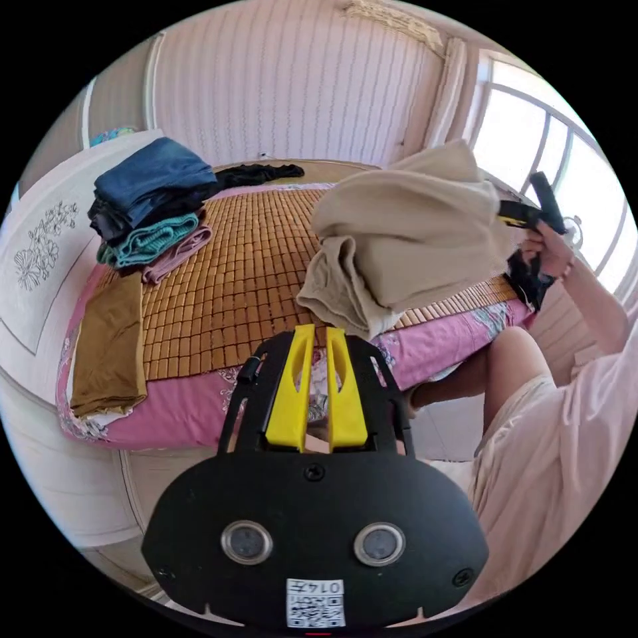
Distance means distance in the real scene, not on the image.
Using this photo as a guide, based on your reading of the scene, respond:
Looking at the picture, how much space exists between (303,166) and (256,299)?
1.388 m

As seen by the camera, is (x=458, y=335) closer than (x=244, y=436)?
No

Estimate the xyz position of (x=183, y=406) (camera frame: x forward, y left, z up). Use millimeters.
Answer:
(249, 233, -136)

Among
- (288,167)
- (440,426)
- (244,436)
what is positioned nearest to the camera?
(244,436)

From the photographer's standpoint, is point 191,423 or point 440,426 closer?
point 191,423

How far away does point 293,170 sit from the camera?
917 millimetres

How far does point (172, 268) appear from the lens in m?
0.395

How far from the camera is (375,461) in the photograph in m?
0.048

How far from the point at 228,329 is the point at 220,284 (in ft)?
0.428

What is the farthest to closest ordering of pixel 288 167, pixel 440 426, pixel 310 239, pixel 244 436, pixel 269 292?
1. pixel 288 167
2. pixel 440 426
3. pixel 310 239
4. pixel 269 292
5. pixel 244 436

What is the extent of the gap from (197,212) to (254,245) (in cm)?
19.6

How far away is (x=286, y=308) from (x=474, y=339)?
0.491m

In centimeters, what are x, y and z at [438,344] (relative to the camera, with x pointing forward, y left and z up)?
(37.2, -26.4, -4.2)

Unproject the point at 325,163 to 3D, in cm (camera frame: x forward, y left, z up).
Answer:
(125.0, -4.3, 139.2)

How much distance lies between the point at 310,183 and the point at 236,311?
3.085ft

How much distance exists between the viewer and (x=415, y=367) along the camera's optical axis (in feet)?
1.146

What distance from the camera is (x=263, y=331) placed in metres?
0.334

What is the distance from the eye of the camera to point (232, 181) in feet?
2.429

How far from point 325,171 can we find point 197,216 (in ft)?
3.702

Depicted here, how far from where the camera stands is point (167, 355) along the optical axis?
282 mm

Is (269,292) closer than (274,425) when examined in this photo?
No

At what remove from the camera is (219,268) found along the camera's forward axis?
414mm

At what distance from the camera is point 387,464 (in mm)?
47
